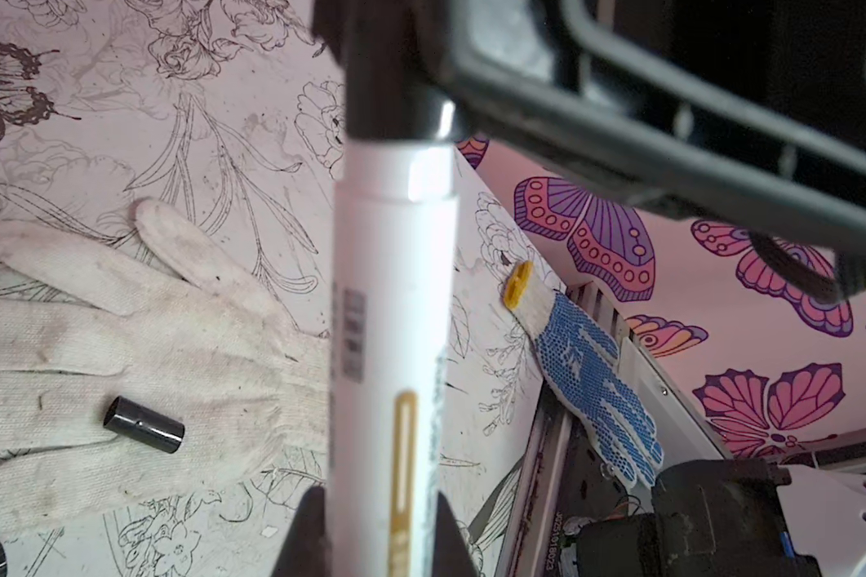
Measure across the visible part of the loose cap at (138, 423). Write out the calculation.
Real span: about 3.7 cm
Edge pixels: (106, 409), (182, 443)
Span in pixels = sqrt((182 - 106)^2 + (443 - 409)^2) = 83 px
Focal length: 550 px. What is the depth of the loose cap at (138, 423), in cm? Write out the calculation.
Distance = focal length * real span / span in pixels = 550 * 3.7 / 83 = 24.5 cm
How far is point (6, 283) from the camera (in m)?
0.255
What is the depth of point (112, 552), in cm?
23.4
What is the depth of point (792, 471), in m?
0.316
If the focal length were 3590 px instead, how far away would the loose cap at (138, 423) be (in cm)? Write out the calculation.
Distance = focal length * real span / span in pixels = 3590 * 3.7 / 83 = 160.0 cm
